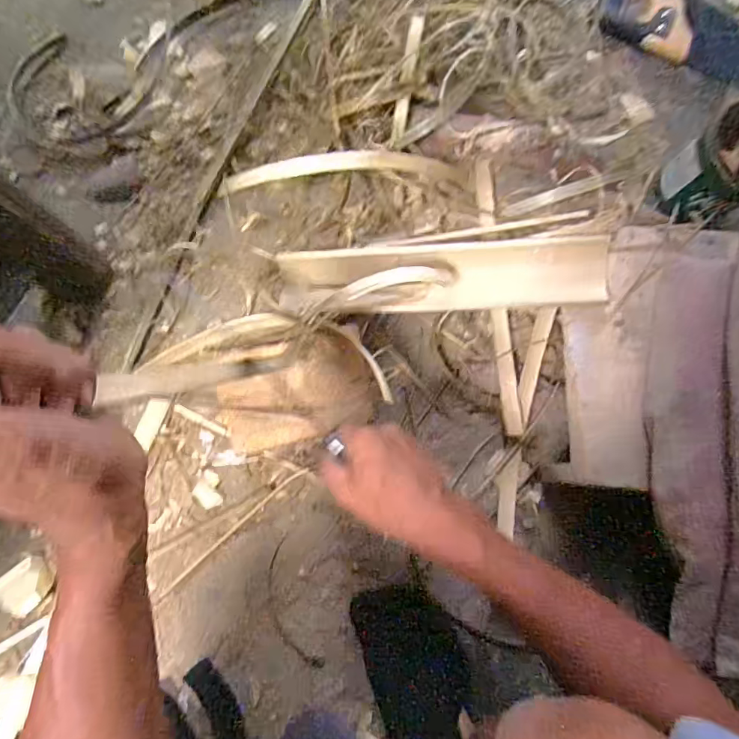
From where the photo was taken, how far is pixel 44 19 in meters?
0.611

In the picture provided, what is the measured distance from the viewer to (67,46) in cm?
61.0

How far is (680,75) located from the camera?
2.070 ft

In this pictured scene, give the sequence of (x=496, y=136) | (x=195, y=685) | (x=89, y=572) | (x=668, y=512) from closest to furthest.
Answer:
(x=89, y=572) < (x=668, y=512) < (x=195, y=685) < (x=496, y=136)

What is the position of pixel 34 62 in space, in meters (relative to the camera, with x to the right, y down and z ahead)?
(-0.421, -0.386, 0.598)

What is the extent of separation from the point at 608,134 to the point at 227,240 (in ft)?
1.609

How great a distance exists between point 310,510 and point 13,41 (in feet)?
2.268

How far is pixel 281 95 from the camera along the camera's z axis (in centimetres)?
59.6

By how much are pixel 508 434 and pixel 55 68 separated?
71.8 cm

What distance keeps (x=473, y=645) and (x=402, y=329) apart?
35.2 centimetres

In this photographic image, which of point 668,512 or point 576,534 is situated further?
point 576,534

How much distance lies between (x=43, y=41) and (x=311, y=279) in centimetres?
46.8

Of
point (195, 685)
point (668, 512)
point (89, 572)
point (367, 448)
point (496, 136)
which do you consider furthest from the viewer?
point (496, 136)

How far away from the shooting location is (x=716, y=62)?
1.989 ft

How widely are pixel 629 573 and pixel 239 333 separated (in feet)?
1.585

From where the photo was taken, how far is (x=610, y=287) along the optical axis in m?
0.498

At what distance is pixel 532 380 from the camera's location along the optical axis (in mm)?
545

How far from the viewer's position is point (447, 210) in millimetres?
602

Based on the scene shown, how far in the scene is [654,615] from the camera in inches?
17.40

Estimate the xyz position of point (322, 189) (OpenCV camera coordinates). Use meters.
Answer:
(-0.060, -0.227, 0.600)

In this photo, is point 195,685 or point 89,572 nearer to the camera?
point 89,572

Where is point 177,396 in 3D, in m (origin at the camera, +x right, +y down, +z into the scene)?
(-0.220, 0.031, 0.539)

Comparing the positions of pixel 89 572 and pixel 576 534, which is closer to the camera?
pixel 89 572
